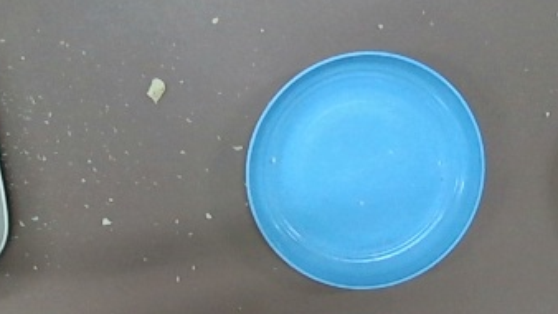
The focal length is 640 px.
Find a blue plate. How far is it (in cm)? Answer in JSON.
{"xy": [365, 161], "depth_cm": 54.7}
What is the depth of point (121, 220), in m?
0.558
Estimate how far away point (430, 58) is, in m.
0.539
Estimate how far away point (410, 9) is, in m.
0.532
